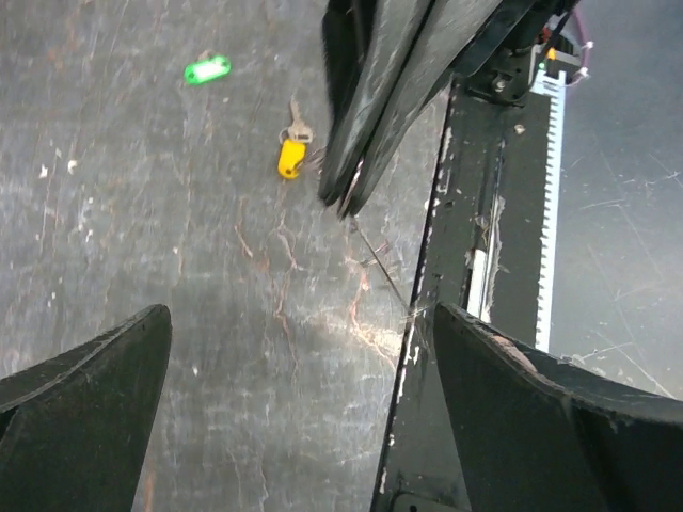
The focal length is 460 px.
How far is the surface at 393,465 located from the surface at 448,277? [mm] Best guess: 171 mm.
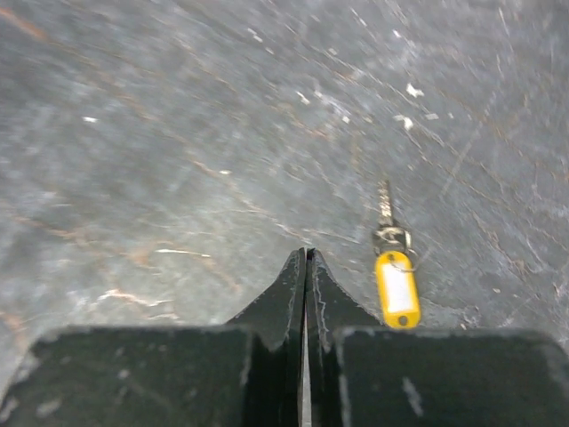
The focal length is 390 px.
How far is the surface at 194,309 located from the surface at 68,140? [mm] Best guess: 148 mm.
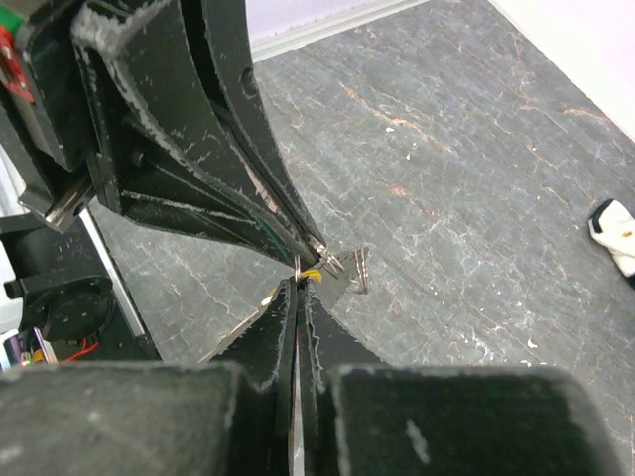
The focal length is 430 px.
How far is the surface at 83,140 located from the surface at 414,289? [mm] Best guess: 422 mm.
